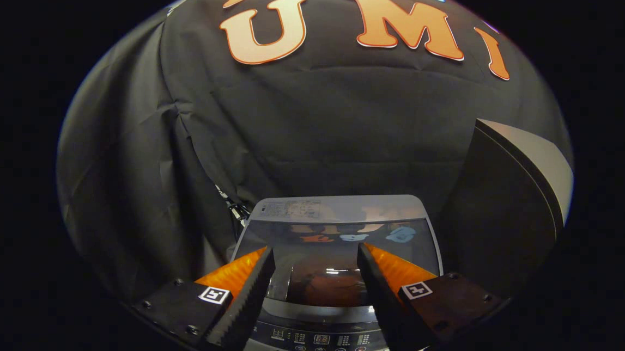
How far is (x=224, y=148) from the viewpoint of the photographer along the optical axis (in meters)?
0.644

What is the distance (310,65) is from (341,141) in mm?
293

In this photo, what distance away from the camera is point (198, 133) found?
1.873 ft

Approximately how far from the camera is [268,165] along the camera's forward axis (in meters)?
0.669

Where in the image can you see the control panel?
(320,338)

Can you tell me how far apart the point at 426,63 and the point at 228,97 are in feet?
2.204

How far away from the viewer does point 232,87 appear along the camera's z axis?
1.619 ft

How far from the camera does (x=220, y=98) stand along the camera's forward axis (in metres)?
0.525

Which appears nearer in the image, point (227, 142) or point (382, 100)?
point (382, 100)

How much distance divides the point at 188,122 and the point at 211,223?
540 millimetres

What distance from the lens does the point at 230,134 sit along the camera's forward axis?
0.614 metres

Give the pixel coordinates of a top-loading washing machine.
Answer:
[337,208]

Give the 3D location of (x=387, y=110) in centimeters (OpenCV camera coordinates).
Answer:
(22.1, -22.1, 44.9)

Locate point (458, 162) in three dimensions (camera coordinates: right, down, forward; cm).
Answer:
(53.5, -5.2, 47.3)

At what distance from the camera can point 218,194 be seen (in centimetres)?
73.6

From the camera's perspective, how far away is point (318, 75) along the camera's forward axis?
430 mm

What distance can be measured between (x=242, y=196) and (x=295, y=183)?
27.7 cm

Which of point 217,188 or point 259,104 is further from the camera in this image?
point 217,188

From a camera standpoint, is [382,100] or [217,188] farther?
[217,188]

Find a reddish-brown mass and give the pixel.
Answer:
(320, 289)
